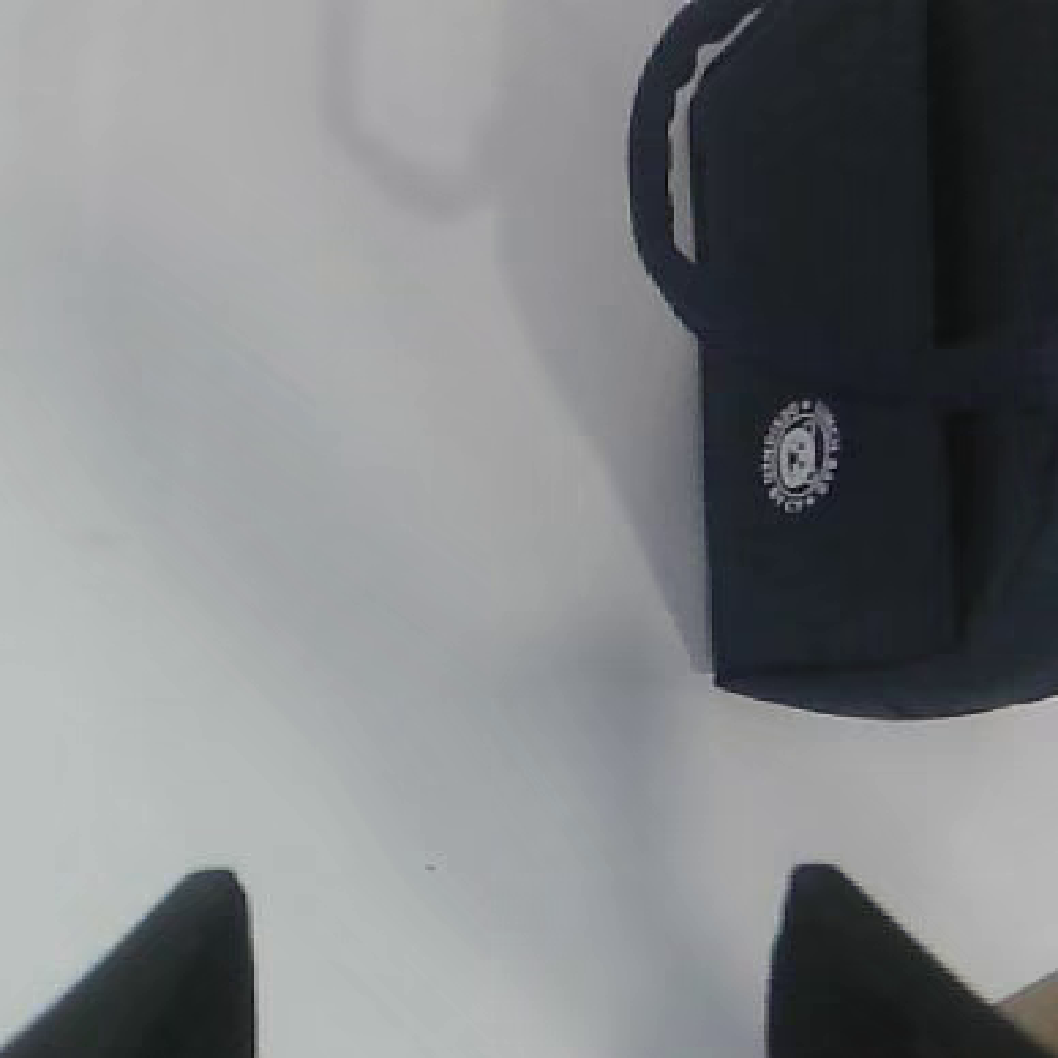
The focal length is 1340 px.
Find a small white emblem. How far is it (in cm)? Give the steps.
Position in the image: (803, 443)
Edges: (800, 402), (800, 511)
Size in the image = 511 - 402 = 109 px
True size ≈ 3.2 cm
Distance from the camera = focal length × true size / size in the image = 1340 × 3.2 / 109 = 39.3 cm
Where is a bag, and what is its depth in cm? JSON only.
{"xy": [1021, 287], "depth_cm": 30.5}
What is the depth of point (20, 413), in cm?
43.1
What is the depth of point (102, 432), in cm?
43.5
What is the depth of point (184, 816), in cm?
42.3
